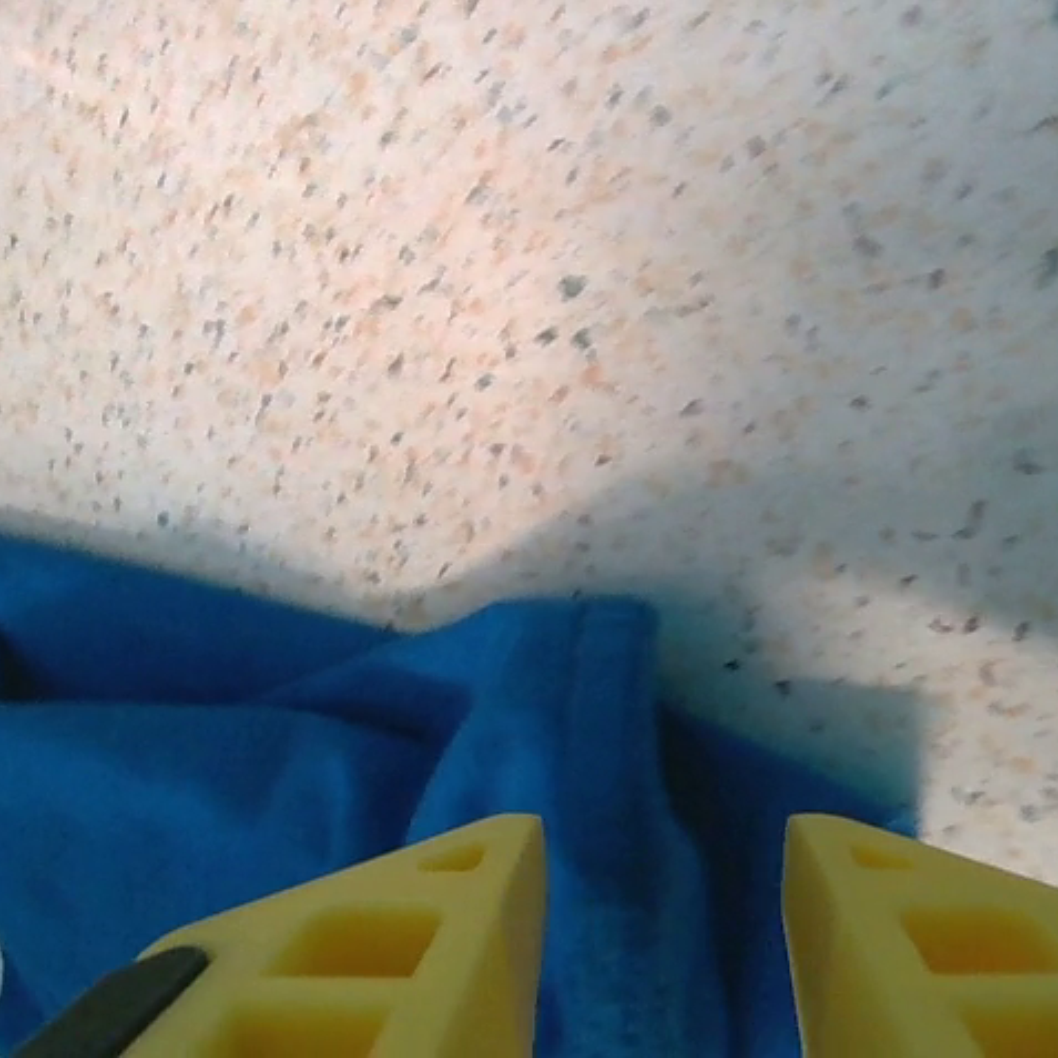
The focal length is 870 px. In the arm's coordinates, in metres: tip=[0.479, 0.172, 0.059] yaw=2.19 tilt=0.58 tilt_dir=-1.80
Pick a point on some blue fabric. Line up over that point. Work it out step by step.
Blue fabric: at (167, 748)
Spot straight below the gripper: (770, 756)
Error right in the picture ≈ -0.101 m
Error up in the picture ≈ -0.003 m
Picture right, in the arm's axes = (cos(yaw), sin(yaw)) = (cos(2.19), sin(2.19)) = (-0.580, 0.814)
Picture up, in the arm's axes = (-sin(yaw), cos(yaw)) = (-0.814, -0.580)
Move = error right × picture right + error up × picture up = -0.101 × (-0.580, 0.814) + (-0.003) × (-0.814, -0.580) = (0.061, -0.080) m
New position = tip + move = (0.479, 0.172) + (0.061, -0.080) = (0.540, 0.092) m
Distance to move = √(0.061² + (-0.080)²) = 0.101 m
Lined up to begin with (within 0.02 m)? 0.101 ≥ 0.02, so no
